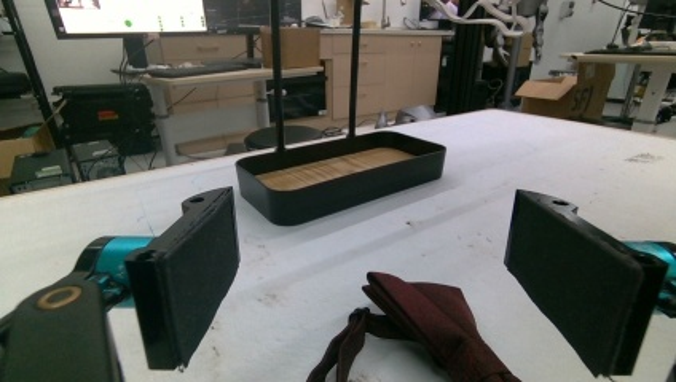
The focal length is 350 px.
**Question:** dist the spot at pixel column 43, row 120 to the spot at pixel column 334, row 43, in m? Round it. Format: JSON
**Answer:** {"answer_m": 2.09}

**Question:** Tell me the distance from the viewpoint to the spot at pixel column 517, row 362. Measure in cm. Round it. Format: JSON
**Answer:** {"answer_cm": 16}

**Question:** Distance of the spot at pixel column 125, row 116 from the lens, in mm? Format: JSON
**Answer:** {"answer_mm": 2424}

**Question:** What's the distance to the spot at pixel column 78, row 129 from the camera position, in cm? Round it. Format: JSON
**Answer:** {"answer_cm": 235}

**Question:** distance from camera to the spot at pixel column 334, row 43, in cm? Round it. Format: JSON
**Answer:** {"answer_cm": 239}

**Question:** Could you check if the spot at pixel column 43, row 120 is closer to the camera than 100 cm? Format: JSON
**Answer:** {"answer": false}

